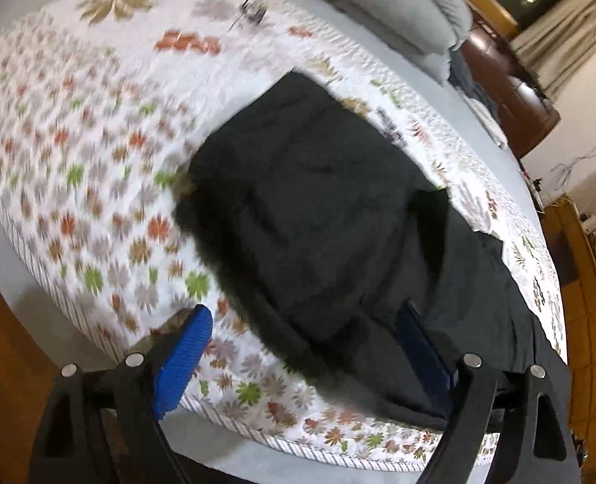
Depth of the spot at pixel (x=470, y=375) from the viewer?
around 6.0 centimeters
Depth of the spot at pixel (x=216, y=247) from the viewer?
around 13.4 centimeters
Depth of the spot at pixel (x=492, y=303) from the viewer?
around 19.8 centimeters
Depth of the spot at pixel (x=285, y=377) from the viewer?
around 12.9 centimeters
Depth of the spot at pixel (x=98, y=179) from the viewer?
around 11.0 centimeters
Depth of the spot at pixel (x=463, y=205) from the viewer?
around 41.0 centimeters
